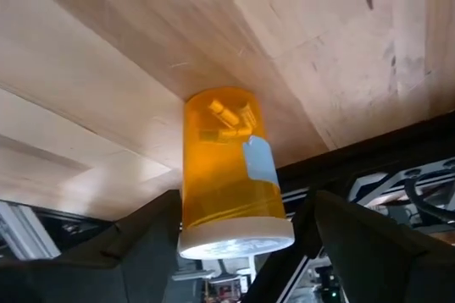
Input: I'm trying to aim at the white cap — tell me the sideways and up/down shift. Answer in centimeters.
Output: left 0.4 centimeters, down 0.2 centimeters
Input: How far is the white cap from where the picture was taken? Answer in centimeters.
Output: 9.0 centimeters
